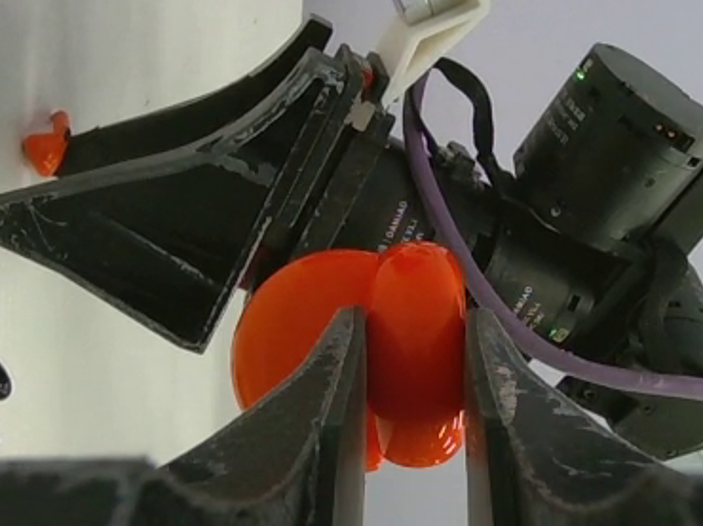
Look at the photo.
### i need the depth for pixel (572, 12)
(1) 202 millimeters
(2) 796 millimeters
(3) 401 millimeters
2

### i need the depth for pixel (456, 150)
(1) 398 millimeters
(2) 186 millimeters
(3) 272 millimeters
3

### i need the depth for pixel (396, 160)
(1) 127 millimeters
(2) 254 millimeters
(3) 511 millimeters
2

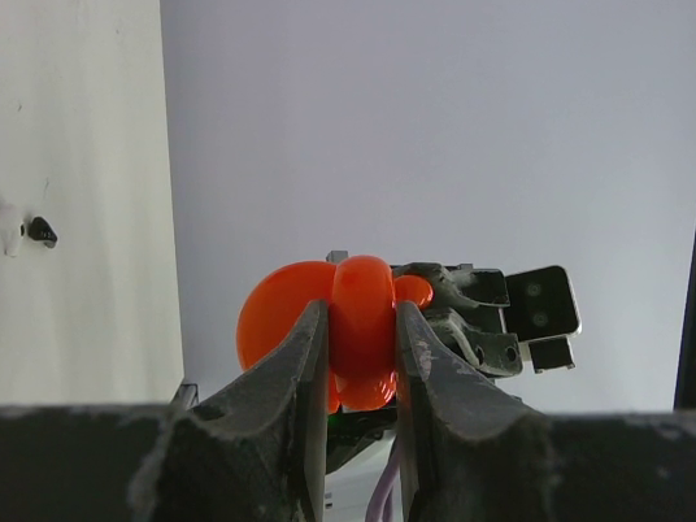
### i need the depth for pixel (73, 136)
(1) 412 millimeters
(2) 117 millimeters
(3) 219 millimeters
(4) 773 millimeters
1

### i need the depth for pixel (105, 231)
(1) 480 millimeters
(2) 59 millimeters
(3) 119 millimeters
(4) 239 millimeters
1

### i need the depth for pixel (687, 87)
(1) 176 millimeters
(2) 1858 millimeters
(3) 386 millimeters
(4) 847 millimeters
4

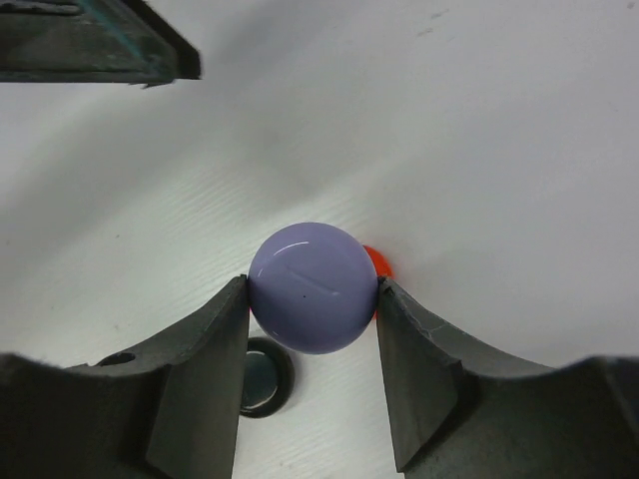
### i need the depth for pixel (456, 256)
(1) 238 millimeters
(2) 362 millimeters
1

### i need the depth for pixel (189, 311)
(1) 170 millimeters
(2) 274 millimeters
2

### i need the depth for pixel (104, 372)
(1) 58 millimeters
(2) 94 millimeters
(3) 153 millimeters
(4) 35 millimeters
1

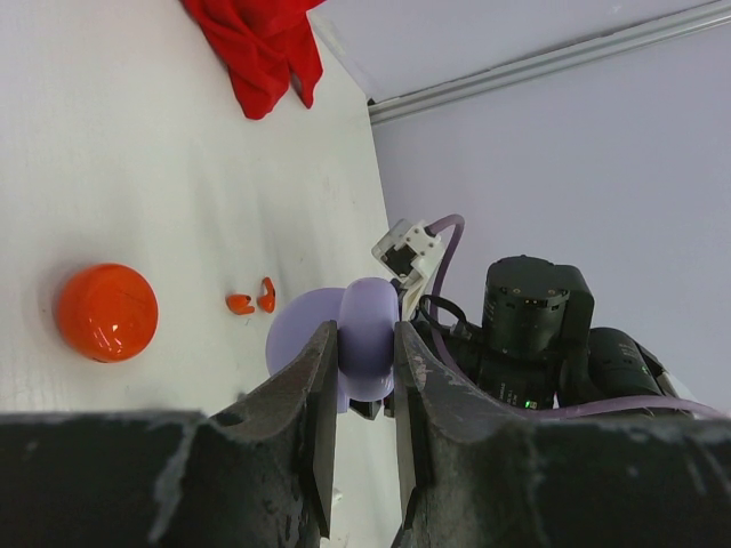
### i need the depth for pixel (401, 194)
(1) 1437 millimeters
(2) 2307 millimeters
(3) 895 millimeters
3

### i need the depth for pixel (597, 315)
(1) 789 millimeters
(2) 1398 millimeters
1

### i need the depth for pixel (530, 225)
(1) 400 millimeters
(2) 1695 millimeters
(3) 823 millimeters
3

